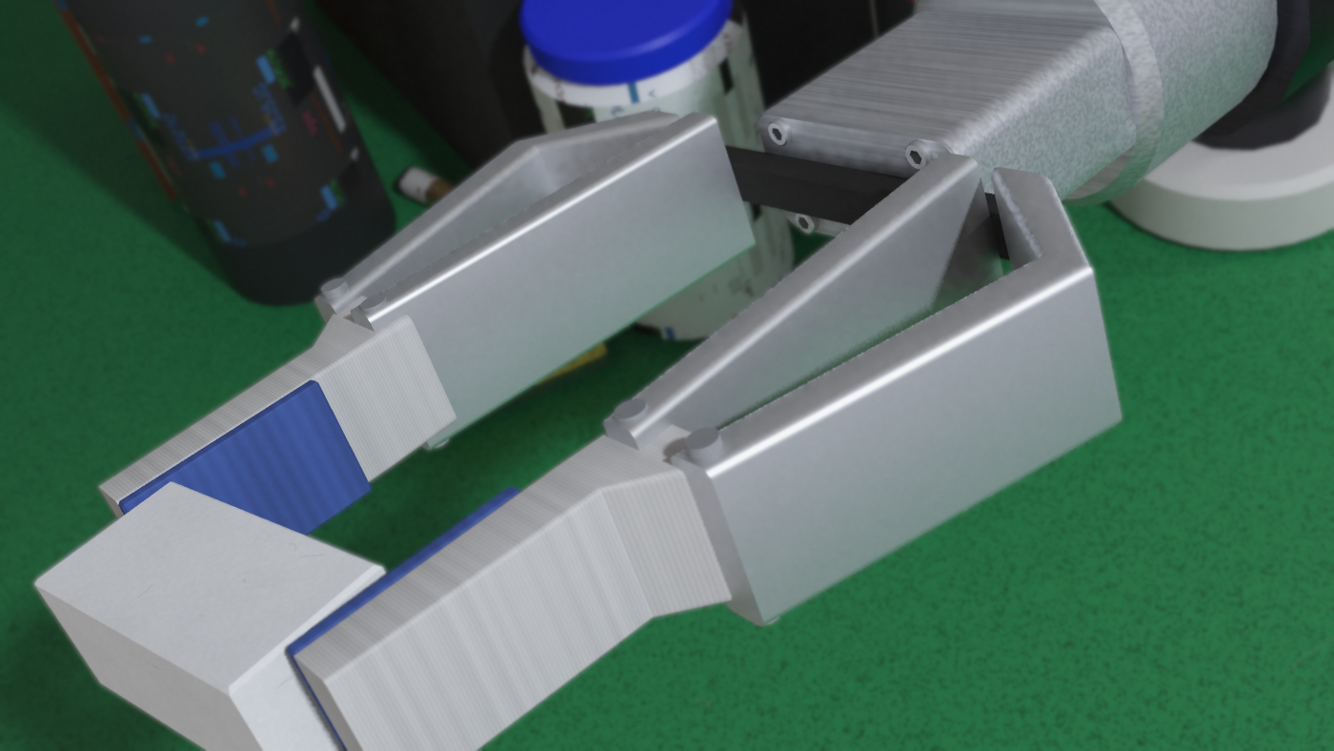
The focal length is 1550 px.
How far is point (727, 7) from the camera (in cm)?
56.9
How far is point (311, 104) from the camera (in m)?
0.672
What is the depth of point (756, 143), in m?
0.605
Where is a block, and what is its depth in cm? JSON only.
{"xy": [206, 618], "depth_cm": 19.8}
